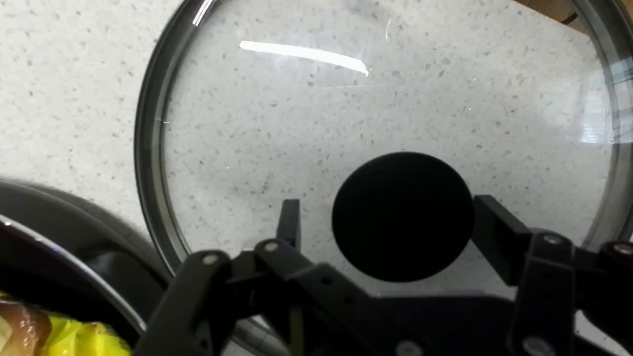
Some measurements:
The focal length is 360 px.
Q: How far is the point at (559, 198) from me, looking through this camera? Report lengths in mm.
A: 210mm
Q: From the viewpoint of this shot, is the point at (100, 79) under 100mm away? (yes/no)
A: no
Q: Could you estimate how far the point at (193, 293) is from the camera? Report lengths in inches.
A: 4in
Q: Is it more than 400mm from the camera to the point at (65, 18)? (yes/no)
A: no
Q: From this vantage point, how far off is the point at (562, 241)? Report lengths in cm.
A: 11cm
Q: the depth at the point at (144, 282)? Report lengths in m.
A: 0.20m
